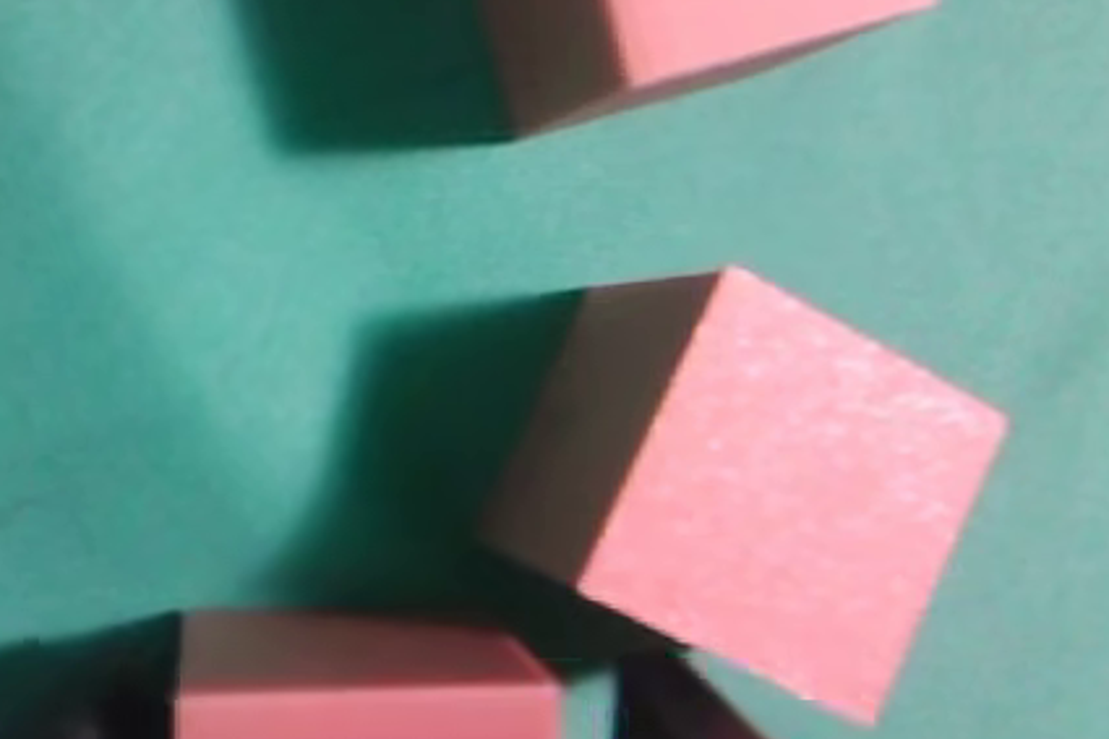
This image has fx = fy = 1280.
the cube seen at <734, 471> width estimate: 0.04 metres.
